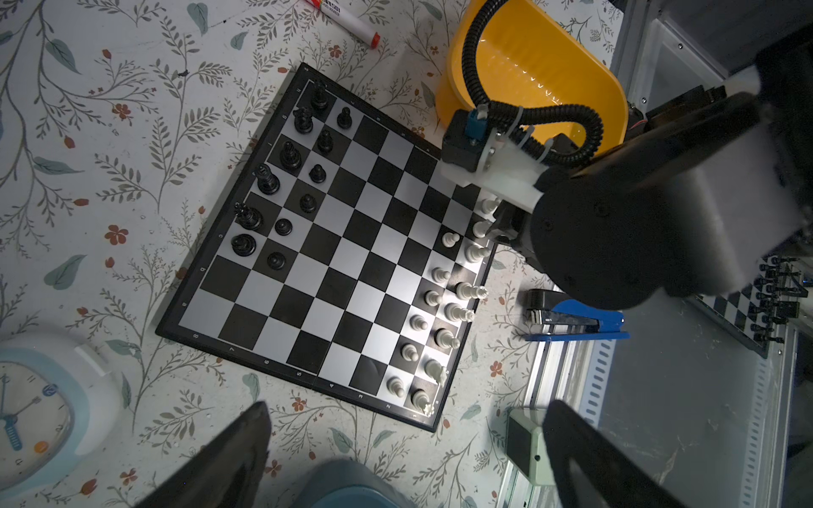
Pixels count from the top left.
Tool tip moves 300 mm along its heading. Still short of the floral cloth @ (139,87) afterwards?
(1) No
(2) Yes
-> 1
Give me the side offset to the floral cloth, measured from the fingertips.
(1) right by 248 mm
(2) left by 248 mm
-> 2
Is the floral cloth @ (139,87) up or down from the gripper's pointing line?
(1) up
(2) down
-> 1
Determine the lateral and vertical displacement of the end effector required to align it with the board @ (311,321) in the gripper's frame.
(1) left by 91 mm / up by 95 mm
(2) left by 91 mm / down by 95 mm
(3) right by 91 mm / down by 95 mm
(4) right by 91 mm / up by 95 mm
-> 2
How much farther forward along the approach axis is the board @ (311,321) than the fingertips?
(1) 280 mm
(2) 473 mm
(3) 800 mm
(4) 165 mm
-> 4
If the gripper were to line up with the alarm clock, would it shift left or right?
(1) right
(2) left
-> 2
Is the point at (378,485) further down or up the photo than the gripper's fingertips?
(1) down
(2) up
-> 1
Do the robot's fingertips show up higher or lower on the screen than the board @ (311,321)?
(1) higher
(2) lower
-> 2
